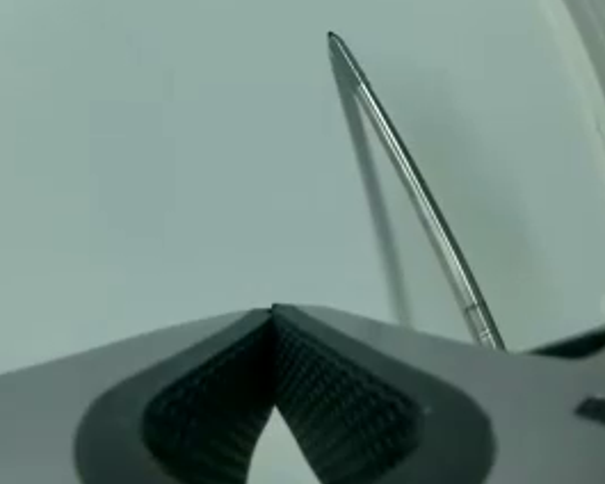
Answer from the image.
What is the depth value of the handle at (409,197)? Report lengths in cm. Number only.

38.8

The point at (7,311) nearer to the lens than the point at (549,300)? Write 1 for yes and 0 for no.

1

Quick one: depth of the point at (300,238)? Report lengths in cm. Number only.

35.8

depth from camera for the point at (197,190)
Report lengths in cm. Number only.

34.0

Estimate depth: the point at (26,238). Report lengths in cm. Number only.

30.1

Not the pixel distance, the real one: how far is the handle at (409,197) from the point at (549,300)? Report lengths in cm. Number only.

25.2

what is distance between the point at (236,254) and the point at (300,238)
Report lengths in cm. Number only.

6.6

